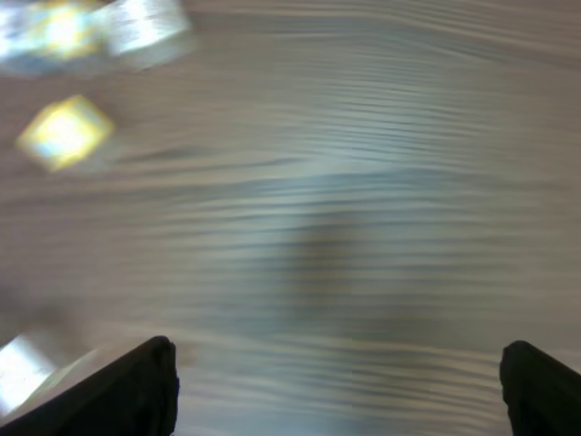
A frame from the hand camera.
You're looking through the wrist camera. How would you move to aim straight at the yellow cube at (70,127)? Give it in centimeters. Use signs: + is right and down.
(-16.7, -2.3)
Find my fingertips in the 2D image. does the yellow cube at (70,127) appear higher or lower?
higher
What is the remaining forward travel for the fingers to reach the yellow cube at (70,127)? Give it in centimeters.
16.0
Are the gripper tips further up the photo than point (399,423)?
yes
